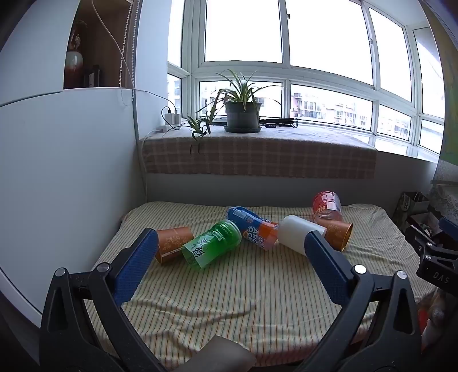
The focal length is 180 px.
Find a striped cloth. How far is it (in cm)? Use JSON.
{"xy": [266, 301], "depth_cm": 24.9}
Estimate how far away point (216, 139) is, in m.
0.564
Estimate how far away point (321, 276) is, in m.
0.075
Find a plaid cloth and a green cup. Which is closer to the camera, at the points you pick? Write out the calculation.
Plaid cloth: pixel (302, 151), depth ≈ 55.6 cm
Green cup: pixel (223, 237), depth ≈ 33.5 cm
Comparison: 33.5 < 55.6
Closer to the camera: green cup
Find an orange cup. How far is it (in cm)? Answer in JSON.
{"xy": [172, 239], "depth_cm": 31.9}
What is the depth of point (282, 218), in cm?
47.5
